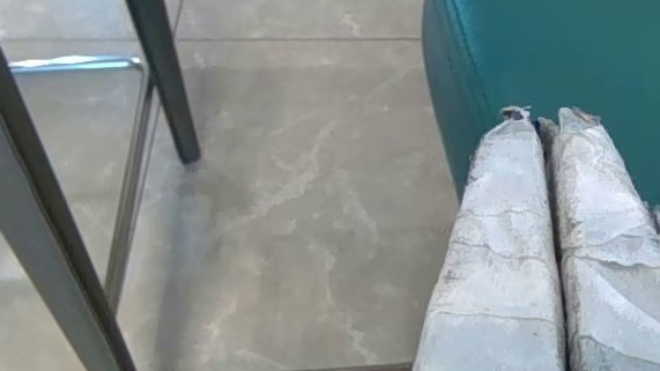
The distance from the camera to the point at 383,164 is 1.084 meters.
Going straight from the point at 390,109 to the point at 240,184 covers 0.257 meters.
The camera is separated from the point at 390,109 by 1.160 meters.
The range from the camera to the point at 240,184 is 1.075 meters.
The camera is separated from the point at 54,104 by 1.197 meters.
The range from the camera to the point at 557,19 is 0.313 meters.
